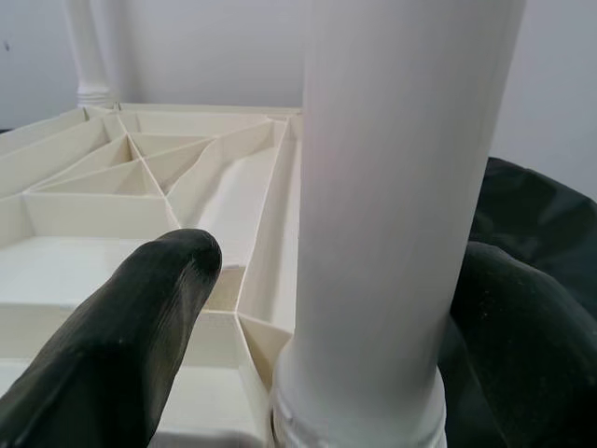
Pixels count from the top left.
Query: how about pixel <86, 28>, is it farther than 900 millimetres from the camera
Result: no
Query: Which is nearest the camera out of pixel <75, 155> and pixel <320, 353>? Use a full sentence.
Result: Between pixel <320, 353> and pixel <75, 155>, the nearer to the camera turns out to be pixel <320, 353>.
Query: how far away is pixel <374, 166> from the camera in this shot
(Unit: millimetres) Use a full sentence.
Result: The distance from the camera to pixel <374, 166> comes out to 61 millimetres.
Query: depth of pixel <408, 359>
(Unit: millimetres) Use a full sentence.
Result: From the look of it, pixel <408, 359> is 80 millimetres from the camera.
